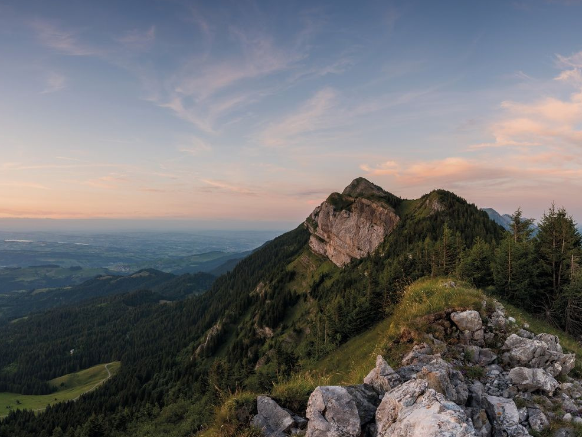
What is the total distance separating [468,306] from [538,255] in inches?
1044

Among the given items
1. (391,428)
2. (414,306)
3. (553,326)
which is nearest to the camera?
(391,428)

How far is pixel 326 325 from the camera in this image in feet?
214

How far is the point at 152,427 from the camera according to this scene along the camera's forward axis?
71047 mm

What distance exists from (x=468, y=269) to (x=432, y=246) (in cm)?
2539

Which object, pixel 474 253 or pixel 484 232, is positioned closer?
pixel 474 253

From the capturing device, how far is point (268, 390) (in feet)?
36.8

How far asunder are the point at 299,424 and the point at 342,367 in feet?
78.3

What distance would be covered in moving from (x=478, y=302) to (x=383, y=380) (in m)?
9.21

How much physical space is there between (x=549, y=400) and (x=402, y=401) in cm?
632

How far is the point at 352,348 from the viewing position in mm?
37203

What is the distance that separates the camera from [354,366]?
16.7 metres

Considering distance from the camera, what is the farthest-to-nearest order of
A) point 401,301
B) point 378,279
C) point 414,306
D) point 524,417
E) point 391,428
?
point 378,279 > point 401,301 > point 414,306 > point 524,417 > point 391,428

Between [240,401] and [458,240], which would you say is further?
[458,240]

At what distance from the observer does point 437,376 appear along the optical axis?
24.2 feet

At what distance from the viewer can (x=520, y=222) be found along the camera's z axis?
38773 mm

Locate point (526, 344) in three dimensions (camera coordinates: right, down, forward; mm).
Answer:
(10110, 5426, 11501)

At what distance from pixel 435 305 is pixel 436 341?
2.76m

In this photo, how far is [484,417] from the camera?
6.90 meters

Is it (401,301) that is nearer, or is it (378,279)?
(401,301)

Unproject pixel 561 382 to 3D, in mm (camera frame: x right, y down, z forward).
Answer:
(10465, 6342, 10355)

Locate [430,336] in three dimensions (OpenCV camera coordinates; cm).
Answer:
(650, 549, 1243)

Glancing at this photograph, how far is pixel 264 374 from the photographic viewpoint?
63.6m
